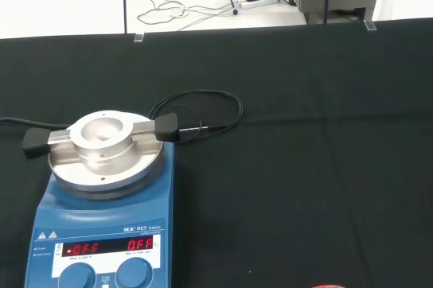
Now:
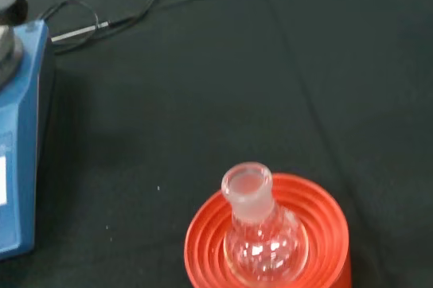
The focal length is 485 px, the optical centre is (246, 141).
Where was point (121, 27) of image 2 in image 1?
[217, 132]
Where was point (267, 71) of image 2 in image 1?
[326, 196]
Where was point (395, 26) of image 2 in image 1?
[417, 182]
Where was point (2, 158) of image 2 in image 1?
[158, 235]
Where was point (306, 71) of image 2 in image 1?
[353, 203]
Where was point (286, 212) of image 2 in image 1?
out of view
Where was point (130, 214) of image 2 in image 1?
[232, 287]
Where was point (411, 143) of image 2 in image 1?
[420, 275]
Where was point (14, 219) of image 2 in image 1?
[164, 280]
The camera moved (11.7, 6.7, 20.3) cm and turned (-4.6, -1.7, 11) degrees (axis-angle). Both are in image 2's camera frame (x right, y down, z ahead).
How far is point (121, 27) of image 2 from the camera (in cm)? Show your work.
Same point in image 1: (217, 132)
Lens distortion: small
With the camera's turn undone = (217, 132) rotated by (4.6, 1.7, -11) degrees = (226, 98)
Shift in x = 226 - 121 = 105 px
Pixels from centre = 226 - 246 = -20 px
Depth = (focal length * move right - pixels from centre * move ahead) / shift = (485 * 11.7 - (-20) * 20.3) / 105 = (5674.5 - (-406)) / 105 = 6080.5 / 105 = 57.9 cm
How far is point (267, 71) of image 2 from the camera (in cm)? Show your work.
Same point in image 1: (326, 196)
Lens distortion: small
With the camera's turn undone = (326, 196) rotated by (4.6, 1.7, -11) degrees = (346, 140)
Shift in x = 346 - 267 = 79 px
Pixels from centre = 346 - 246 = 100 px
Depth = (focal length * move right - pixels from centre * move ahead) / shift = (485 * 11.7 - 100 * 20.3) / 79 = (5674.5 - 2030) / 79 = 3644.5 / 79 = 46.1 cm
